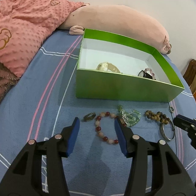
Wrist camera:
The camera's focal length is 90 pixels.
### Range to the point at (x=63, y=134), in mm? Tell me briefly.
Looks like 81 millimeters.

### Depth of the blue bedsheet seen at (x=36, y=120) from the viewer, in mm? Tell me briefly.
It's 132 millimeters away.

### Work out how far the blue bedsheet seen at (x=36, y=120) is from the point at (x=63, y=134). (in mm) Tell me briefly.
It's about 89 millimeters.

